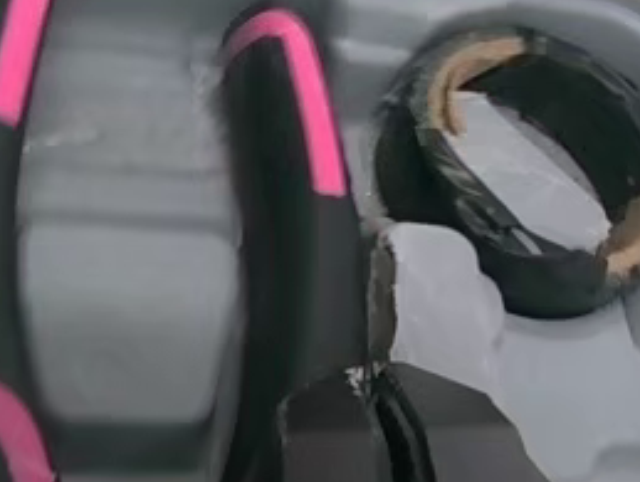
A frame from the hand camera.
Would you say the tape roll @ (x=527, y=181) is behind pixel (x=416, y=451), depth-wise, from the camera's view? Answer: Yes.
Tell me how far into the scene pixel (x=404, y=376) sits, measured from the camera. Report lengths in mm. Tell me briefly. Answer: Pixel (x=404, y=376) is at a depth of 90 millimeters.
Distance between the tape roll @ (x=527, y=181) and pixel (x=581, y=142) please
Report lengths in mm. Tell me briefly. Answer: A string stretched from the tape roll @ (x=527, y=181) to pixel (x=581, y=142) would measure 15 millimeters.
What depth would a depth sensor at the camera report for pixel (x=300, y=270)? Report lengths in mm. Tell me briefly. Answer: The estimated depth of pixel (x=300, y=270) from the camera is 111 millimeters.
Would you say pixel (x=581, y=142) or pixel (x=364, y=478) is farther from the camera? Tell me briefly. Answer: Seen from the camera, of pixel (x=581, y=142) and pixel (x=364, y=478) the further one is pixel (x=581, y=142).
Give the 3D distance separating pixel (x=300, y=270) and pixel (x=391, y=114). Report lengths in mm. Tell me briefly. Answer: distance from pixel (x=300, y=270) to pixel (x=391, y=114) is roughly 38 millimeters
